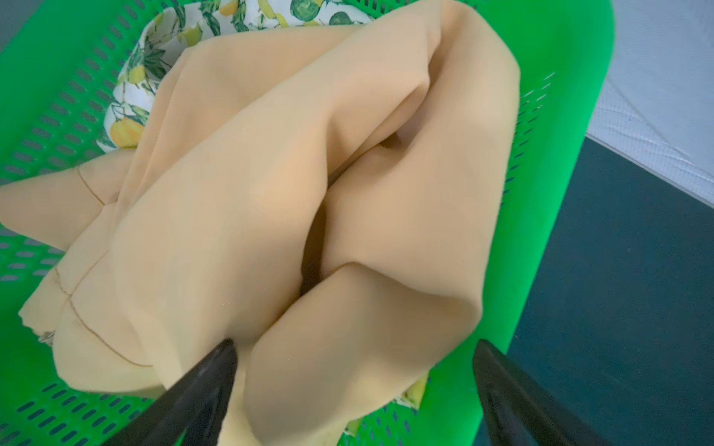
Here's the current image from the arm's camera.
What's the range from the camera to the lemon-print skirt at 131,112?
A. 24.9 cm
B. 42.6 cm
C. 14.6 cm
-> C
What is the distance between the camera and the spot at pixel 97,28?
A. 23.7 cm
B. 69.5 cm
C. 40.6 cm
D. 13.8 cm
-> D
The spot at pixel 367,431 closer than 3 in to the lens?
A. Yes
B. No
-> B
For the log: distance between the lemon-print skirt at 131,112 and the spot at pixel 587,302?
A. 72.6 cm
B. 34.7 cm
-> B
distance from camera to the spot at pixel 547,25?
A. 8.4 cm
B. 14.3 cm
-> B
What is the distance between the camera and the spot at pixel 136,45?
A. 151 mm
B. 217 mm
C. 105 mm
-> A
